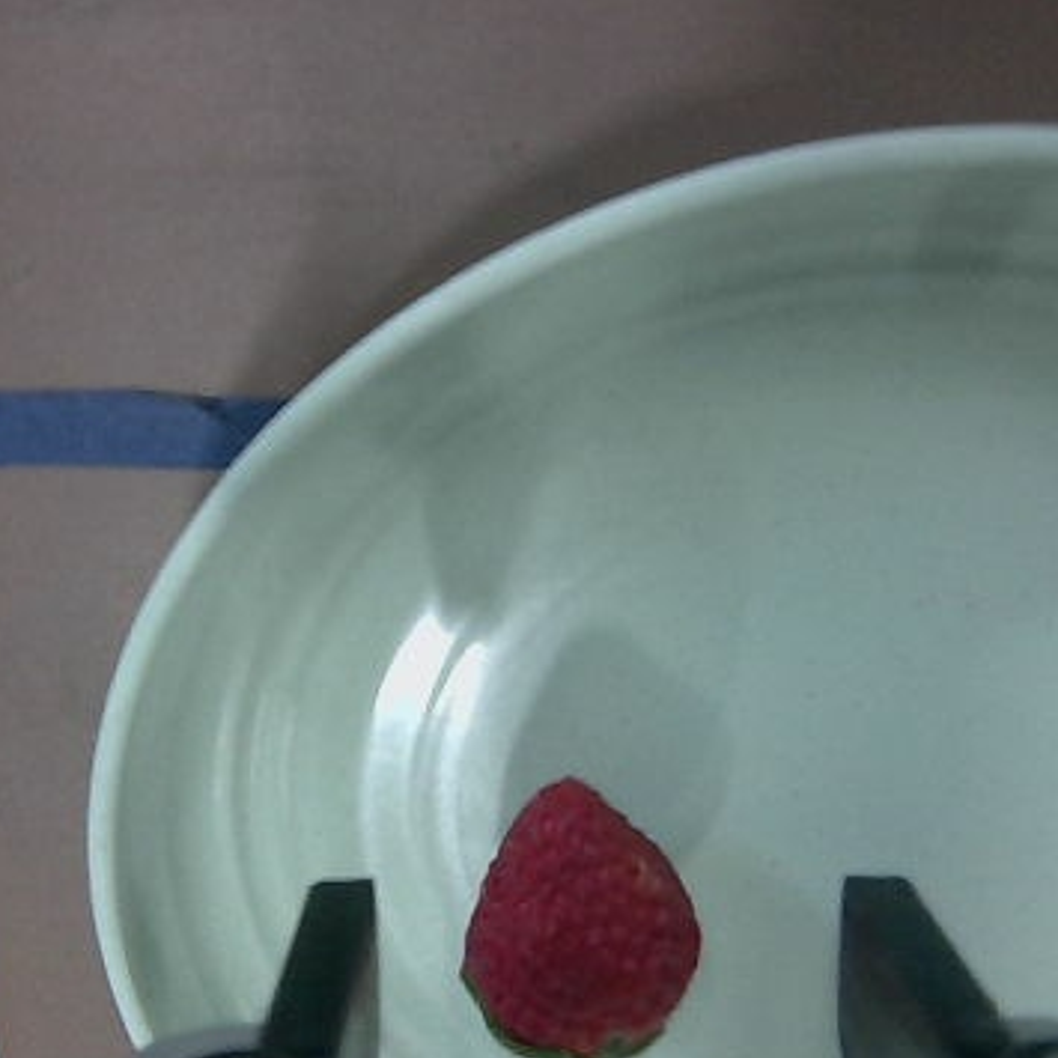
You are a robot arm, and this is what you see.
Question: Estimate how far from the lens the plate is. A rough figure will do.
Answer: The depth is 17 cm.

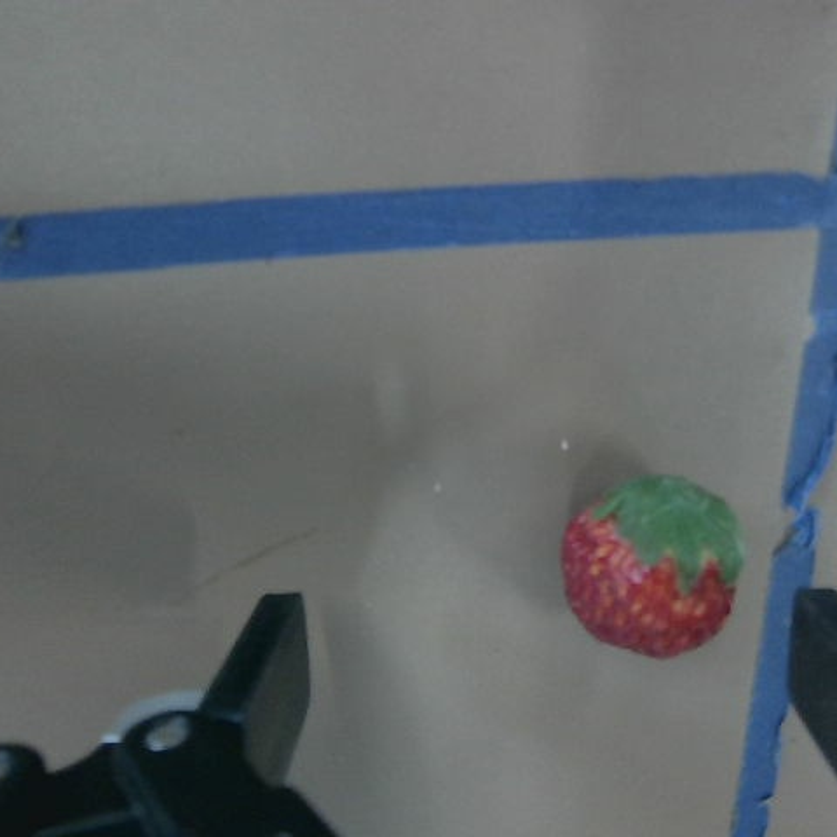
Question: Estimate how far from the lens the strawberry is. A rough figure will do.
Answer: The depth is 15 cm.

